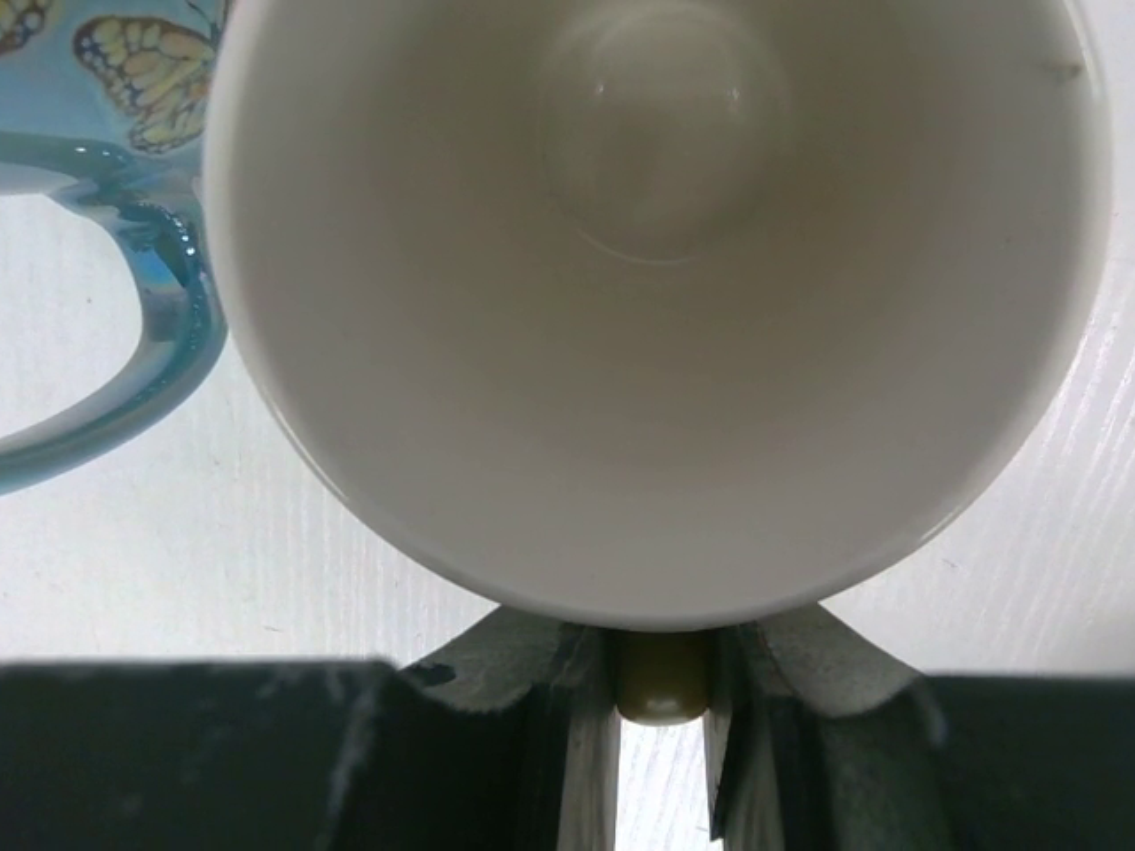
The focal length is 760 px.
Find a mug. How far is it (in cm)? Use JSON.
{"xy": [660, 249], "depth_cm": 15.0}
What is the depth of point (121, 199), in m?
0.139
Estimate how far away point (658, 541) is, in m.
0.079
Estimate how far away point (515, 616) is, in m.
0.085
